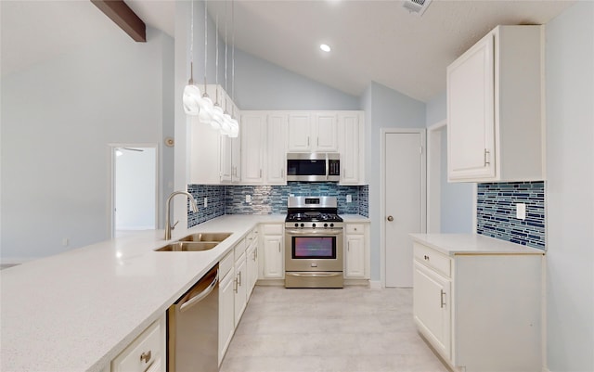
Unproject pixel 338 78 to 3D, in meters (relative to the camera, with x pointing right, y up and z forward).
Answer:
(0.58, 1.52, 3.91)

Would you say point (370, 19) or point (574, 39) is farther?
point (370, 19)

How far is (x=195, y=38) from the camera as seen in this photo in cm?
294

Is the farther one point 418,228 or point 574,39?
point 418,228

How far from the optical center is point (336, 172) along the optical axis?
13.0 feet

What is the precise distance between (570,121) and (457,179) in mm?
734

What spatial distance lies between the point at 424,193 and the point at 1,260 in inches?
273

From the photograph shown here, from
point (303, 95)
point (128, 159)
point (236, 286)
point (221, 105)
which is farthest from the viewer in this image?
point (128, 159)

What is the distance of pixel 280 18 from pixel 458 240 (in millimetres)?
2780

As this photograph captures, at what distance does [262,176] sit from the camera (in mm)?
4074

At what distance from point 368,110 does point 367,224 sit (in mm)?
1550

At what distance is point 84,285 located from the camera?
1.19 metres

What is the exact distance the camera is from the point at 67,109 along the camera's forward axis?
4.81 metres

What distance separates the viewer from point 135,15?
14.0 ft

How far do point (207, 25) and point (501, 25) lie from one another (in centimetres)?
296

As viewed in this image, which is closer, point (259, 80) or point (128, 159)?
point (259, 80)

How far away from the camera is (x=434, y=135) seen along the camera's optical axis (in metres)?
3.59

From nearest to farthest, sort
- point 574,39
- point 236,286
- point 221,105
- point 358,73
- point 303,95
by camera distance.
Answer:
point 574,39 → point 236,286 → point 221,105 → point 358,73 → point 303,95

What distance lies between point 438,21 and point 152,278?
2.59 metres

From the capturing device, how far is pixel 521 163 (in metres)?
1.84

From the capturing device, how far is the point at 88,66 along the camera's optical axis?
4785mm

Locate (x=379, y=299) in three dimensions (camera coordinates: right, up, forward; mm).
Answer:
(985, -1359, 3332)

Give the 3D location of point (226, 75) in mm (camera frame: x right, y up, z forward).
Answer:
(-1060, 1670, 4199)
